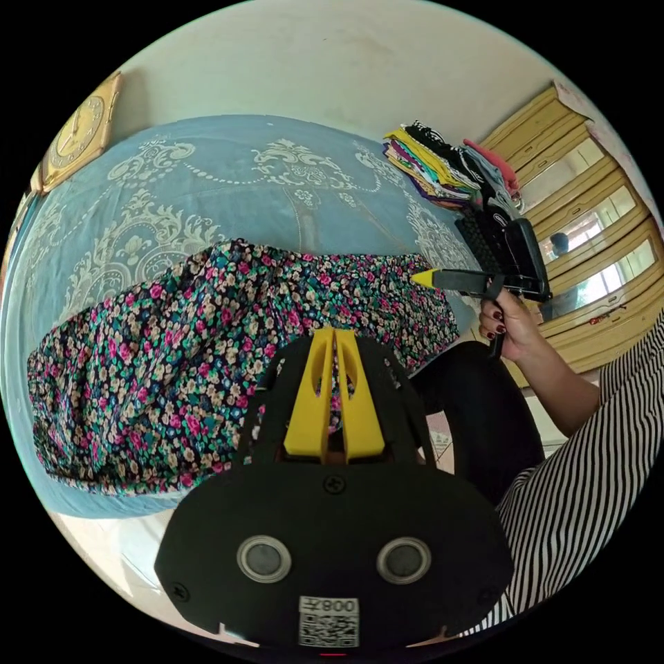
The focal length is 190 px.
<question>Please identify which of point column 160, row 328 and point column 321, row 278 is nearest the camera.</question>
<answer>Point column 160, row 328.</answer>
<question>Please identify which of point column 366, row 248 and point column 248, row 346 is nearest the camera.</question>
<answer>Point column 248, row 346.</answer>
<question>Please identify which of point column 201, row 382 and point column 199, row 189 is nearest the camera.</question>
<answer>Point column 201, row 382.</answer>
<question>In the actual world, point column 160, row 328 is how far from point column 248, row 346?</question>
<answer>12.8 cm.</answer>
<question>what depth is point column 232, row 273 at</question>
<answer>21.9 cm.</answer>
